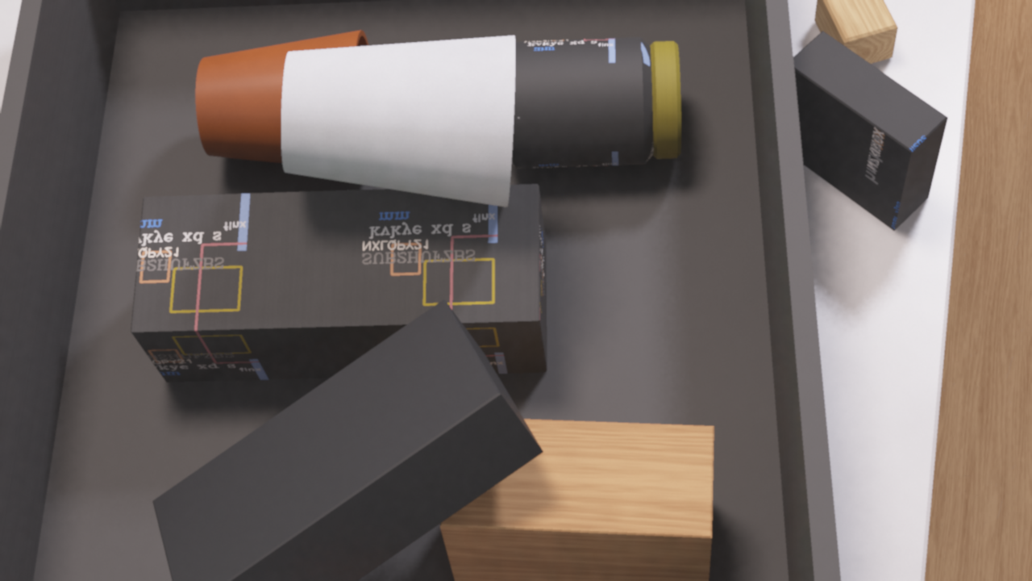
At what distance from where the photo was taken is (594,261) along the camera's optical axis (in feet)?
3.149

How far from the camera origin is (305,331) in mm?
875

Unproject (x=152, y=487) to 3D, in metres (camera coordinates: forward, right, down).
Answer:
(0.909, -0.188, 0.102)

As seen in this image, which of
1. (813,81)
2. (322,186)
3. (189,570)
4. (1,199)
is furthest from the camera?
(322,186)

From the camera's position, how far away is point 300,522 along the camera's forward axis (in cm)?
75.4

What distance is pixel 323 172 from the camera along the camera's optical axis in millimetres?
854

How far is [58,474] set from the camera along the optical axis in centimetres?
91.7

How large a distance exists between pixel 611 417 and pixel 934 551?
0.974 meters

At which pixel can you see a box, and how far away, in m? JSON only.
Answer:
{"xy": [351, 466], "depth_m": 0.764}

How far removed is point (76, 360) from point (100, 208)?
9.7 cm

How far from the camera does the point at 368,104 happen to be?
832 mm

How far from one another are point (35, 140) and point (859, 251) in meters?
0.441

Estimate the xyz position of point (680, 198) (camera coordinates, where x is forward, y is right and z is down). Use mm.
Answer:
(976, 91, -51)

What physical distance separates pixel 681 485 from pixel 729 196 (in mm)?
231

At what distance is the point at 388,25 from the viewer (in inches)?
41.43

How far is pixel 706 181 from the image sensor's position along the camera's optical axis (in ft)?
3.218

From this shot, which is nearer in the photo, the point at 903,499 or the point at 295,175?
the point at 903,499

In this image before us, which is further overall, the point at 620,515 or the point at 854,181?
the point at 854,181
